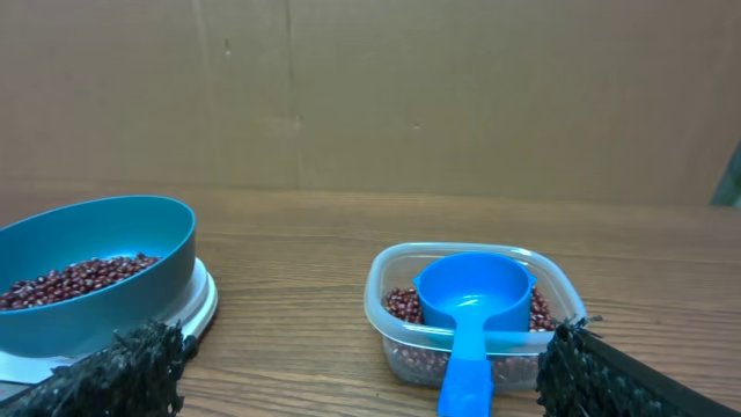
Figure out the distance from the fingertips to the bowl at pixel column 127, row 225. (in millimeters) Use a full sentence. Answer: From the end effector fingertips to the bowl at pixel column 127, row 225 it is 366 mm.
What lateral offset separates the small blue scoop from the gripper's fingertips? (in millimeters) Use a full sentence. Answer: Relative to the jaws, the side-to-side position of the small blue scoop is 94 mm to the right.
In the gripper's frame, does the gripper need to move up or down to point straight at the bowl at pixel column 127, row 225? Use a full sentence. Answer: In the end effector's frame, pointing straight at the bowl at pixel column 127, row 225 requires the gripper to move down.
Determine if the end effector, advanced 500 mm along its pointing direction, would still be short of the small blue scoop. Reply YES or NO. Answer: NO.
